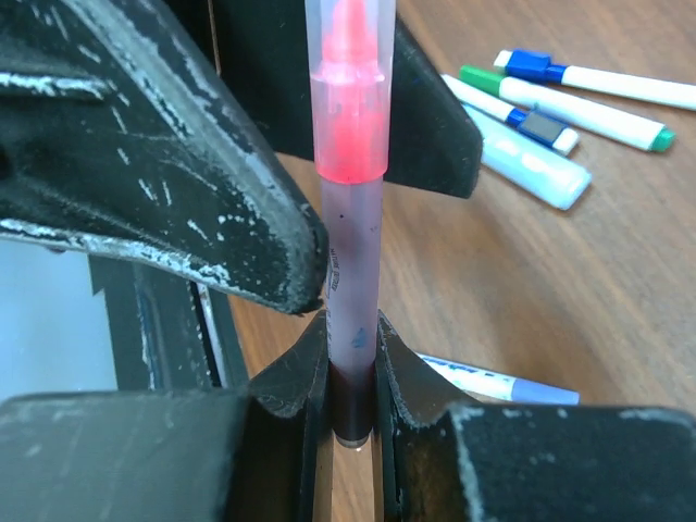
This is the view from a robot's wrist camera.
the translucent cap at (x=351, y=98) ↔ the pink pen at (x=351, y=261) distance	0.029 m
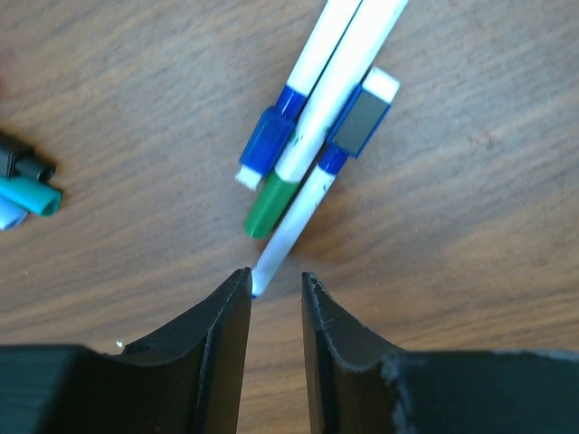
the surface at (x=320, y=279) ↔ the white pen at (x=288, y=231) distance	0.034 m
